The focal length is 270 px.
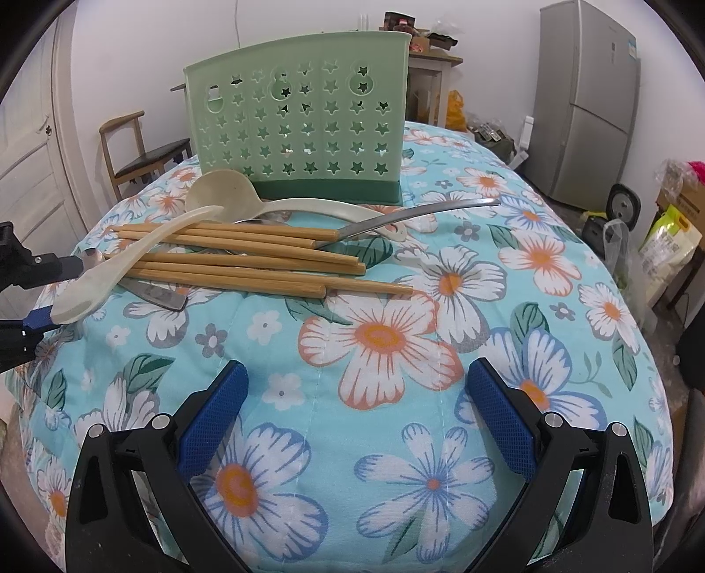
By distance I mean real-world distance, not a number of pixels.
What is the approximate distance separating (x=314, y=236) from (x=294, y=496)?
4.99 inches

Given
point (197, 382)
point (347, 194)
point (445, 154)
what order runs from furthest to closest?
point (445, 154)
point (347, 194)
point (197, 382)

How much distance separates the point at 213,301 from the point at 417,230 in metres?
0.134

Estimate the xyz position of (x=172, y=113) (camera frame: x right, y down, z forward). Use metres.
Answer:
(-1.234, -1.156, 1.169)

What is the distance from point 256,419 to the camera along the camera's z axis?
8.7 centimetres

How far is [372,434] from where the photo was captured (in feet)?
0.272

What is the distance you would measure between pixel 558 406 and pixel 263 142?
0.820 feet

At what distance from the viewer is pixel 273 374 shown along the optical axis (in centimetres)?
10.1

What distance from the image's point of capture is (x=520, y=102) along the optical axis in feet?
4.814

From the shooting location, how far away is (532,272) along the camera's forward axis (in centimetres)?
15.0

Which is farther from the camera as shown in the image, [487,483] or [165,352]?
[165,352]

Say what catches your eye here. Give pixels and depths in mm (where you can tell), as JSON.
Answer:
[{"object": "wooden chair", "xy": [141, 150]}, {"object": "green perforated holder", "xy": [300, 124], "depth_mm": 171}, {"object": "beige ladle", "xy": [220, 194], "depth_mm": 188}, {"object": "grey fridge", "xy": [586, 102]}, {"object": "floral cloth", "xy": [388, 335], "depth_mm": 116}, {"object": "white rice paddle", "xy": [132, 260], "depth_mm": 138}]

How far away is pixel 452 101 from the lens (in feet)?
4.730

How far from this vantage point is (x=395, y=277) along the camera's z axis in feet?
0.474

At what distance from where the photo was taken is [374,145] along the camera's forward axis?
7.08 inches

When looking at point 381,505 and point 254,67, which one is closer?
point 381,505

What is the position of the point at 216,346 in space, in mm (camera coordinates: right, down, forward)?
(-65, 26, 109)

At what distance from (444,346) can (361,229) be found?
0.079 meters
